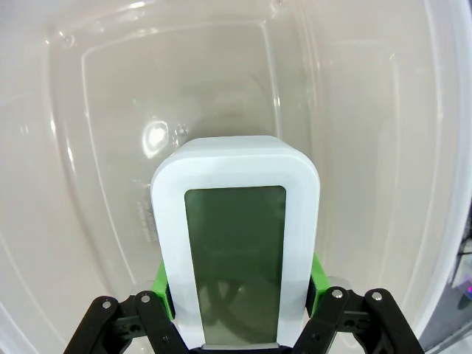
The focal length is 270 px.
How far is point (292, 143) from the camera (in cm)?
16.4
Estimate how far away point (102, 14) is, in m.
0.125
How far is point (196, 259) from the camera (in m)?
0.104
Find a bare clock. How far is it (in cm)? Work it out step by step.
Position in the image: (234, 266)
Edges: (160, 243), (314, 240)
Size in pixels = √((314 - 160)² + (243 - 240)²) = 154 px
Real size ≈ 6.1 cm
Depth = focal length × real size / size in pixels = 270 × 6.1 / 154 = 10.7 cm
